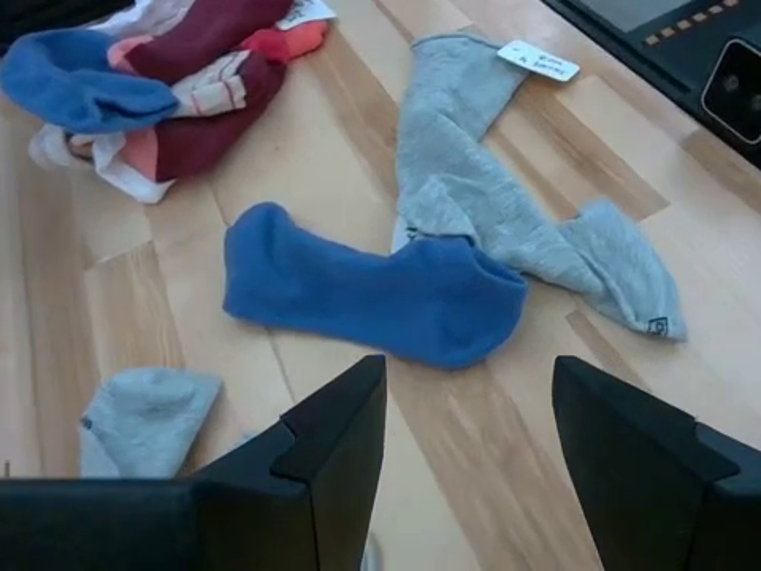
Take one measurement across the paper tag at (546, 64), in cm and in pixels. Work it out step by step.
Physical size: about 5.1 cm
Edge pixels: (503, 46), (573, 76)
Apparent size = sqrt((573 - 503)^2 + (76 - 46)^2) = 76 px
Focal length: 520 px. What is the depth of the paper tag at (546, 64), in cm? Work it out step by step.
Depth = focal length * physical size / apparent size = 520 * 5.1 / 76 = 34.9 cm
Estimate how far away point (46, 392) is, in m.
0.266
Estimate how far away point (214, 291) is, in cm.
28.6
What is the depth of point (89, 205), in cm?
33.5
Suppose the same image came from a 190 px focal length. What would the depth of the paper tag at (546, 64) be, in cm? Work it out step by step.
Depth = focal length * physical size / apparent size = 190 * 5.1 / 76 = 12.7 cm
